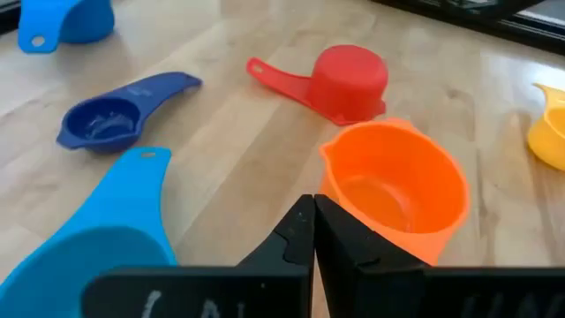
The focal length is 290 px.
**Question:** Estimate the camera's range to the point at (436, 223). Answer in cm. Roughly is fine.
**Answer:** Looks like 18 centimeters.

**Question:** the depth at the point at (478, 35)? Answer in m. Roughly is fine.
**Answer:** It's about 0.45 meters away.

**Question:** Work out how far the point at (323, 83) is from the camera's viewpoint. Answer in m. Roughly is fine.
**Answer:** Roughly 0.26 meters.

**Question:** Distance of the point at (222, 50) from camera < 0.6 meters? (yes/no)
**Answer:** yes

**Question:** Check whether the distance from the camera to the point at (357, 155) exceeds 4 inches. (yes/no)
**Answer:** yes

